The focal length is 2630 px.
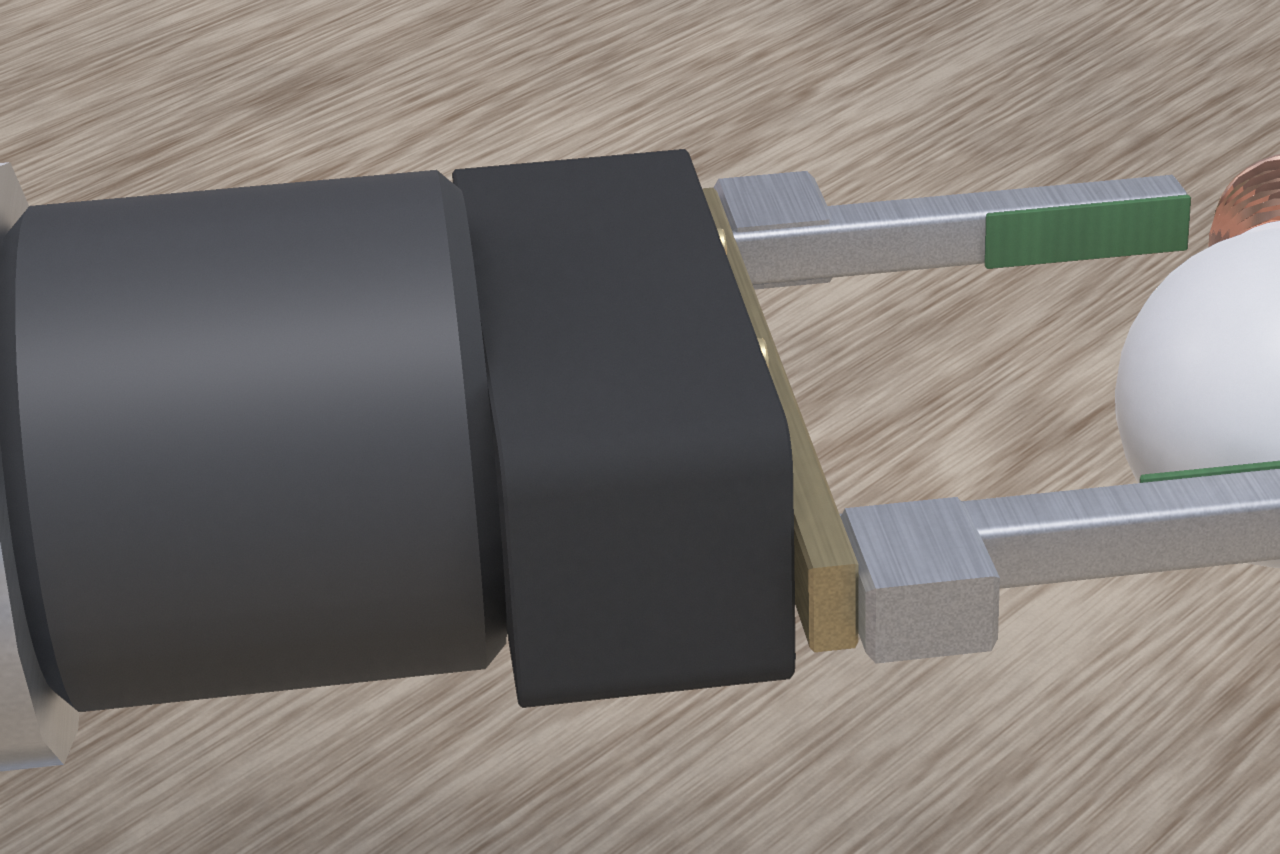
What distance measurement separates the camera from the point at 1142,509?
0.320 meters

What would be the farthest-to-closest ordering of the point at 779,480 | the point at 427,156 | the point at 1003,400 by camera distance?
1. the point at 427,156
2. the point at 1003,400
3. the point at 779,480

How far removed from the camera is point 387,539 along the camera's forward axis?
12.79 inches

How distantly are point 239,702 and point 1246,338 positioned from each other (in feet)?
0.888

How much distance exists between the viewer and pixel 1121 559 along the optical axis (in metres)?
0.322

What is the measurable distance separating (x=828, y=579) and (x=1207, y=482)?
51mm

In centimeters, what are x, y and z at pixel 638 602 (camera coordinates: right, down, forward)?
(0.0, 2.1, 32.0)

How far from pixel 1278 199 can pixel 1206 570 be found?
0.222 m

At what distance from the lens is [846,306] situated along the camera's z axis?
0.674 meters

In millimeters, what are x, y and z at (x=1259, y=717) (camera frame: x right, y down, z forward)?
(129, 61, 549)

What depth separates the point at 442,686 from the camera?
548 millimetres

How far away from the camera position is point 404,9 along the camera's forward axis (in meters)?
0.803

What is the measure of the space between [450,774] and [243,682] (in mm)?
189

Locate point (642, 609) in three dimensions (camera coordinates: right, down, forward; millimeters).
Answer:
(0, 22, 320)

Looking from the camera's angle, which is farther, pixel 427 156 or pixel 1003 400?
pixel 427 156

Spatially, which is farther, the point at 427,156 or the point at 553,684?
the point at 427,156

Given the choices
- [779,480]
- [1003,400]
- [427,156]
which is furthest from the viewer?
[427,156]

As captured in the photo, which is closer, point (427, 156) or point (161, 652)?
point (161, 652)

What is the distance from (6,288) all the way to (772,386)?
9.6 cm

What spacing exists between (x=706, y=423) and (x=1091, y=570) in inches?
2.02

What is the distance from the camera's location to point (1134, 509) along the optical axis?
0.321 m

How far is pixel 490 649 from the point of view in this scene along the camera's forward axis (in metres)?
0.343

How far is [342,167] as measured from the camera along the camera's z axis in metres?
0.723
